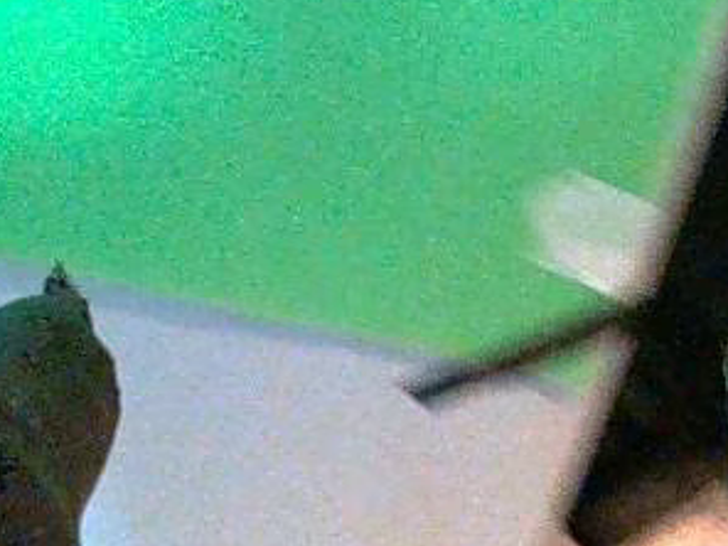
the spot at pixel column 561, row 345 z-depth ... 0.385 meters
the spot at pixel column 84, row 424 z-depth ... 0.086 meters
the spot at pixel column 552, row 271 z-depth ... 0.367 meters
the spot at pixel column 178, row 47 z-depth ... 0.346 meters
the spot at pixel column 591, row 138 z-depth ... 0.334 meters
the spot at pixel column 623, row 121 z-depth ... 0.329 meters
